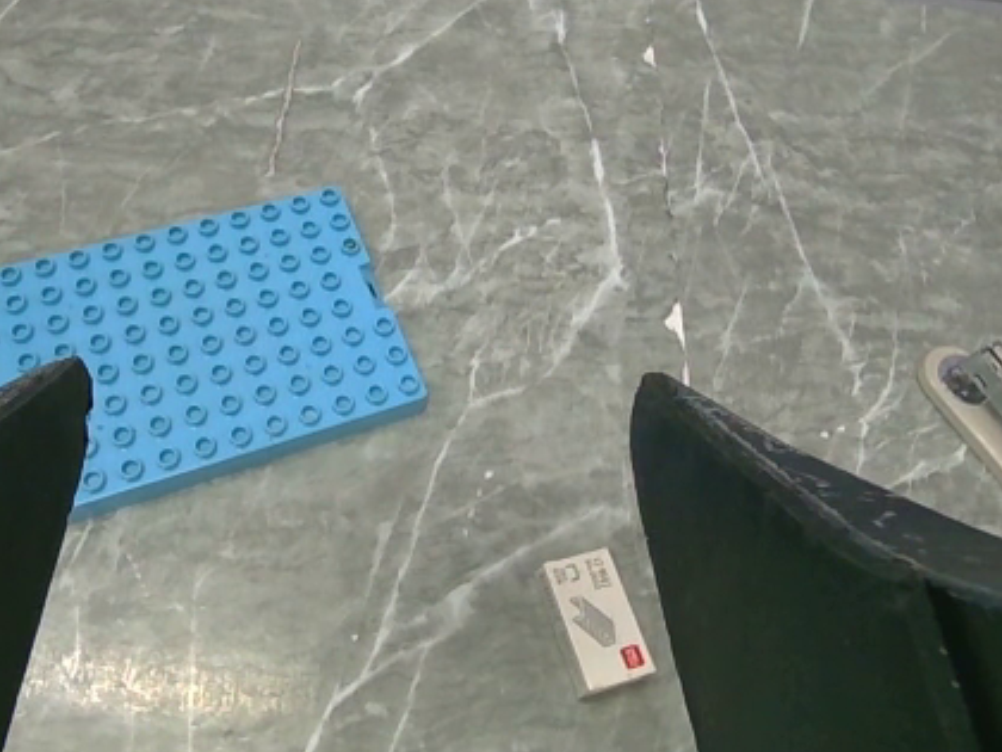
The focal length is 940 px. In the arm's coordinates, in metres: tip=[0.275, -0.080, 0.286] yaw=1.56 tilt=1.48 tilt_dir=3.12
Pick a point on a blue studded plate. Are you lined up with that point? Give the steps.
Blue studded plate: pixel (237, 337)
Going straight down, the gripper lands at: (287, 700)
Error right in the image ≈ -0.036 m
Error up in the image ≈ 0.152 m
Image right, in the arm's axes = (cos(yaw), sin(yaw)) = (cos(1.56), sin(1.56)) = (0.011, 1.000)
Image up, in the arm's axes = (-sin(yaw), cos(yaw)) = (-1.000, 0.011)
Move = error right · image right + error up · image up = -0.036 · (0.011, 1.000) + 0.152 · (-1.000, 0.011) = (-0.152, -0.034) m
Target = tip + move = (0.275, -0.080) + (-0.152, -0.034) = (0.123, -0.114) m
Length of the move = √((-0.152)² + (-0.034)²) = 0.156 m
Lined up (within 0.02 m)? 0.156 ≥ 0.02, so no
